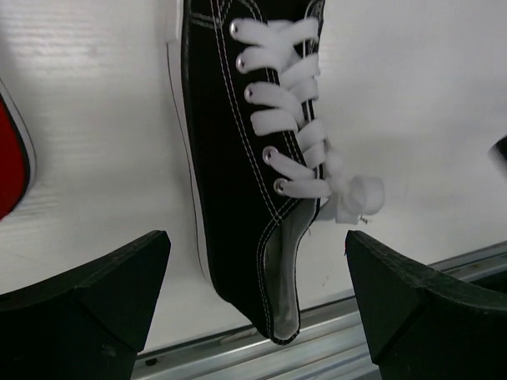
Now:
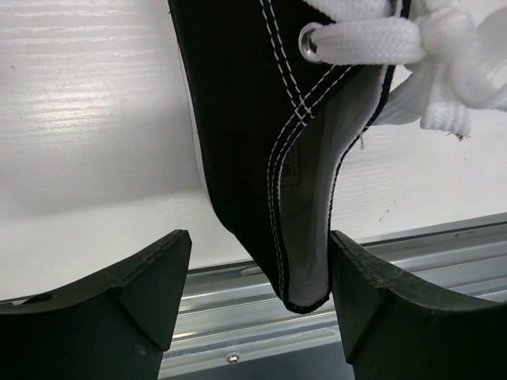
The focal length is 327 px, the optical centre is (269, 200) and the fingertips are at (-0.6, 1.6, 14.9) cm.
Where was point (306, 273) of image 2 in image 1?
[281, 319]
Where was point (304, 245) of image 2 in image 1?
[277, 302]
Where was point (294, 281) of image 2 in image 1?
[275, 324]
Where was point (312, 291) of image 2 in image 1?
[287, 329]
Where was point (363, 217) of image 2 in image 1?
[312, 282]
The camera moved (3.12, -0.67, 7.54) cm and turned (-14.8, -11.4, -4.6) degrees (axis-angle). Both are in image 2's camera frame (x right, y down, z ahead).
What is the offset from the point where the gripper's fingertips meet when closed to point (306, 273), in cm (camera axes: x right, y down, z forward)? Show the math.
Match in image 1: (281, 319)
Lens distortion: small
Without the rotation = (281, 319) rotated by (14.8, 11.4, 4.6) degrees = (339, 234)
Parallax in y = 234 - 273 = -39 px
Pixels from centre = 234 - 200 = 34 px
Depth = (focal length * move down - pixels from centre * move ahead) / parallax = (327 * (-0.67) - 34 * 7.54) / (-39) = (-219.09 - 256.36) / (-39) = -475.45 / (-39) = 12.2 cm
Right of the camera = (x - centre x) * depth / focal length = (306 - 269) * 12.2 / 327 = 1.4 cm
Down from the camera = (y - centre y) * depth / focal length = (273 - 200) * 12.2 / 327 = 2.7 cm
Offset = (right, down, depth) - fingertips = (1.4, 2.7, 12.2) - (-0.6, 1.6, 14.9) = (2.0, 1.1, -2.7) cm
Would the fingertips close on that exact spot? maybe
